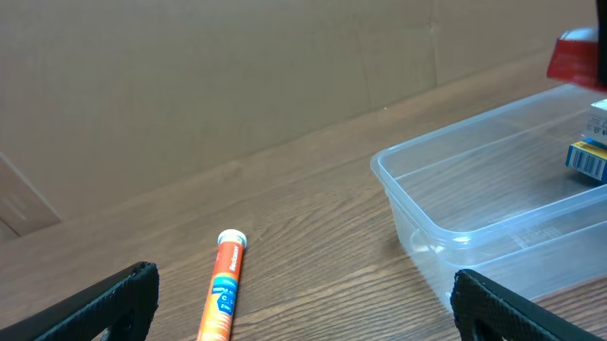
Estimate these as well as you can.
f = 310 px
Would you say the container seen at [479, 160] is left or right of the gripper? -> right
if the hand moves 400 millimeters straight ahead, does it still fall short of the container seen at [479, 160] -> no
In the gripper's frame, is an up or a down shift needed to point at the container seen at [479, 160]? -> down
